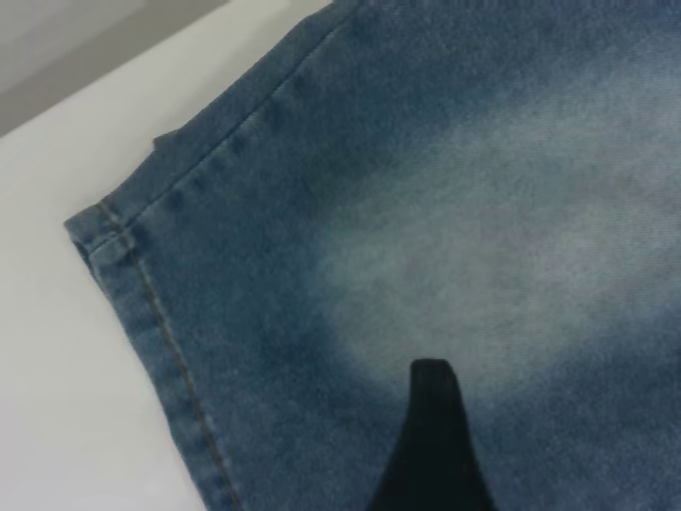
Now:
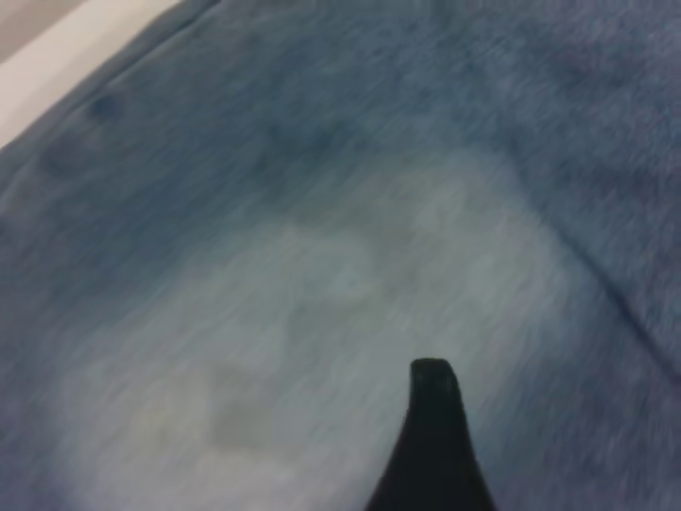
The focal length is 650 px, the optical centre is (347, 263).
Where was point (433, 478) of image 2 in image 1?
on the gripper
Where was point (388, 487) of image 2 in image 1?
on the gripper
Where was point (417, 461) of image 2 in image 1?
on the gripper
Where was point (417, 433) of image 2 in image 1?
on the gripper
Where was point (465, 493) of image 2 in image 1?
on the gripper
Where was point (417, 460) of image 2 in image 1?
on the gripper
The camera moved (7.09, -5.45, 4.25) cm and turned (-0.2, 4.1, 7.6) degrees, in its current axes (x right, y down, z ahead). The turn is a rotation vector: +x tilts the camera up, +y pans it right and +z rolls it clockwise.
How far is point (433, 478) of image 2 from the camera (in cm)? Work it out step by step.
Same point in image 1: it moves with the camera, so can't triangulate
Depth by eye ≈ 8.6 cm
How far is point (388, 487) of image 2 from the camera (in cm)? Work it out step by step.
Same point in image 1: it moves with the camera, so can't triangulate
Depth by eye ≈ 8.3 cm
